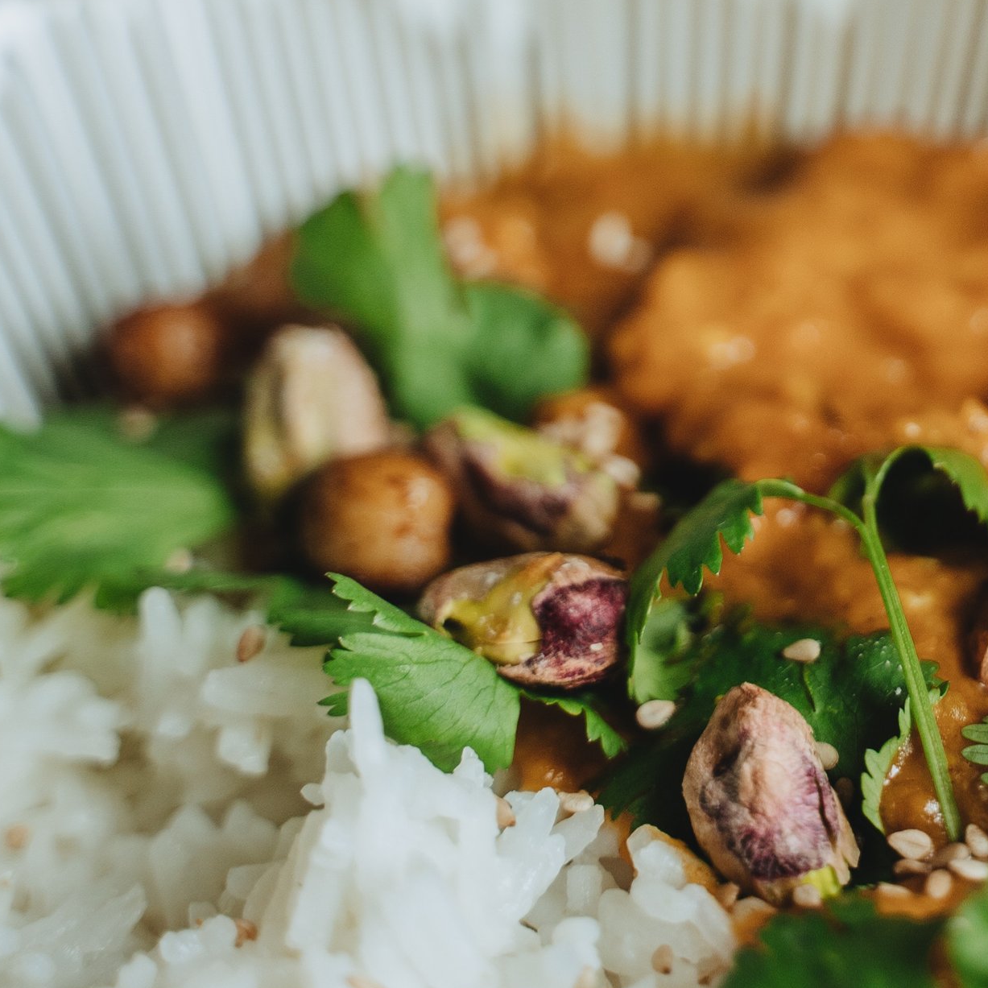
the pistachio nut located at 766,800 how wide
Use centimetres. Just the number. 1.2
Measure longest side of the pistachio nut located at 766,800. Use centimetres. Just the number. 1.8
